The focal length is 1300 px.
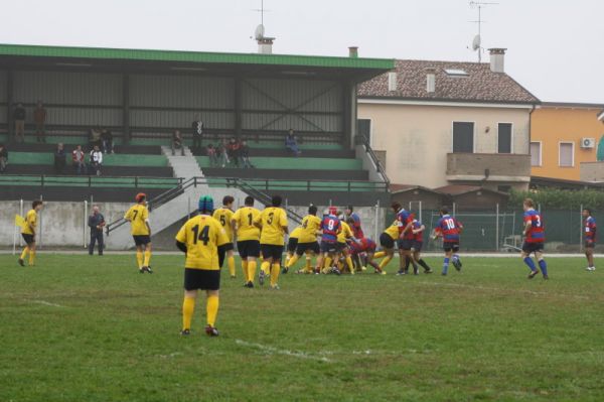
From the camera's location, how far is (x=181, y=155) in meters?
58.4

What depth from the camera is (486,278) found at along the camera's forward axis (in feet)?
98.8

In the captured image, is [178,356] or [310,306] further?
[310,306]

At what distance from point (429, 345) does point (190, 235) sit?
3.33 m

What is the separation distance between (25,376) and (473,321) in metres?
7.66

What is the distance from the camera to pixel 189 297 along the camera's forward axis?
16.2 meters

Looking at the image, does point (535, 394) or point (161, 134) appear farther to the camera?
point (161, 134)

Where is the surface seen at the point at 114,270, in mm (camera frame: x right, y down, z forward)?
(-4676, 1730, 32406)

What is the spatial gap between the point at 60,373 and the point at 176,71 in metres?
50.6

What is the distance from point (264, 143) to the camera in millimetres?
63812

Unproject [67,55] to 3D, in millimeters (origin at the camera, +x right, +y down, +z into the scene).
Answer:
(-10461, -6479, 58156)

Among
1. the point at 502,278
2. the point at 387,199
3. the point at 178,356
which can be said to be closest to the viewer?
the point at 178,356

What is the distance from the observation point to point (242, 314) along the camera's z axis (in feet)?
62.7

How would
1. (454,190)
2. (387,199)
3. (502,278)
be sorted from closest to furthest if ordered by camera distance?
(502,278)
(387,199)
(454,190)

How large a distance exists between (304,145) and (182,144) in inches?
272

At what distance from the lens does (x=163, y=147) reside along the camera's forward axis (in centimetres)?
5997

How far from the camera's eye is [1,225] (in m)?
51.3

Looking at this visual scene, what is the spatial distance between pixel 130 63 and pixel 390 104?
66.3 feet

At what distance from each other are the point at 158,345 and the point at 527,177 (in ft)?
203

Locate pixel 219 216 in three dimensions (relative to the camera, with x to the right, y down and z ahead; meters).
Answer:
(-1.79, 0.33, 28.34)

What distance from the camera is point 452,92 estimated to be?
77.3 meters

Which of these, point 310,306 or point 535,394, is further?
point 310,306

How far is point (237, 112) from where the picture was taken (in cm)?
6325
